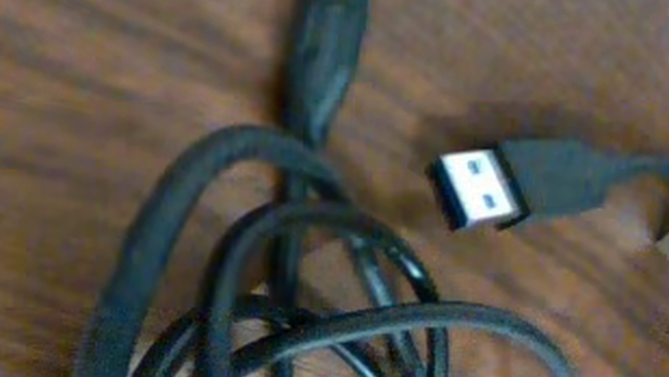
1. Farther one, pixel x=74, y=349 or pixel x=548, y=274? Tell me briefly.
Looking at pixel x=74, y=349 and pixel x=548, y=274, the one further back is pixel x=548, y=274.
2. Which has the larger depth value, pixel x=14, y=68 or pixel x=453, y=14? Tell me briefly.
Between pixel x=453, y=14 and pixel x=14, y=68, the one that lies farther from the camera is pixel x=453, y=14.
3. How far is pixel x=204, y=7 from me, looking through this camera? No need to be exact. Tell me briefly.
In this image, the depth of pixel x=204, y=7 is roughly 4 in.
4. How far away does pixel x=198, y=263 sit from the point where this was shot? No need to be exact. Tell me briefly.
The camera is separated from pixel x=198, y=263 by 4 in.
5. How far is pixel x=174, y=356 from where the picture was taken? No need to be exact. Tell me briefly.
Looking through the camera, pixel x=174, y=356 is about 4 in away.
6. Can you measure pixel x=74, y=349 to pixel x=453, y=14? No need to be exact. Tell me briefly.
Measured point to point, pixel x=74, y=349 and pixel x=453, y=14 are 3 in apart.
